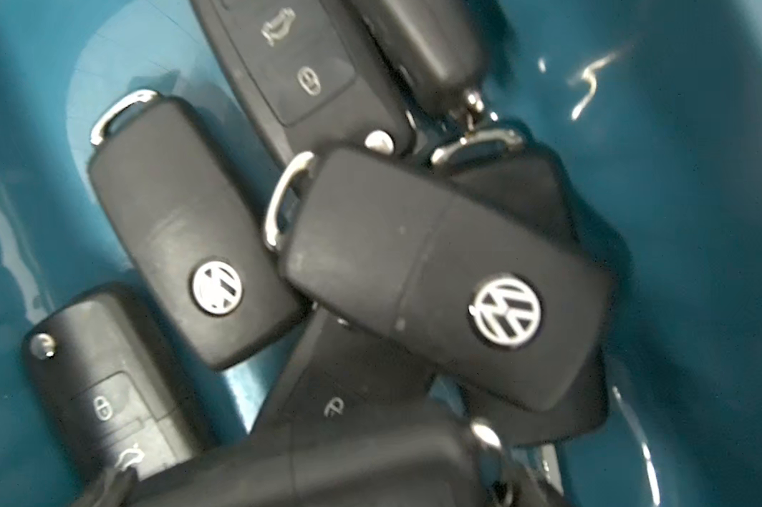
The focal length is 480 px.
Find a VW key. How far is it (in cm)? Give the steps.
Pixel: (429, 268)
Edge pixels: (396, 341), (472, 197)
Size in pixels = √((472 - 396)² + (341 - 197)²) = 163 px
True size ≈ 3.0 cm
Distance from the camera = focal length × true size / size in pixels = 480 × 3.0 / 163 = 8.8 cm
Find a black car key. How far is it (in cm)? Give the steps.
Pixel: (167, 188)
Edge pixels: (132, 260), (241, 192)
Size in pixels = √((241 - 132)² + (260 - 192)²) = 128 px
True size ≈ 3.1 cm
Distance from the camera = focal length × true size / size in pixels = 480 × 3.1 / 128 = 11.6 cm
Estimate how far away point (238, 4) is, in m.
0.108
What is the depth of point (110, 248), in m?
0.135
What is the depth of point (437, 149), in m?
0.110
